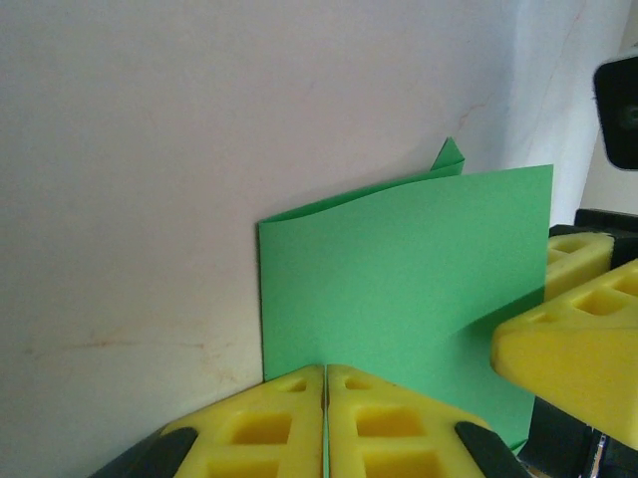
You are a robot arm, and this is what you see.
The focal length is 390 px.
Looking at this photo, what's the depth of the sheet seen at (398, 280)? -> about 9.9 cm
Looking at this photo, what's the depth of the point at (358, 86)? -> about 8.2 cm
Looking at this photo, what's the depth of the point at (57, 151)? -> about 4.3 cm
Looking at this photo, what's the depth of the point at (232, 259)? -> about 6.7 cm
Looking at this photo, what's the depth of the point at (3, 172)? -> about 4.0 cm
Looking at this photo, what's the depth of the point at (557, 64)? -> about 21.4 cm
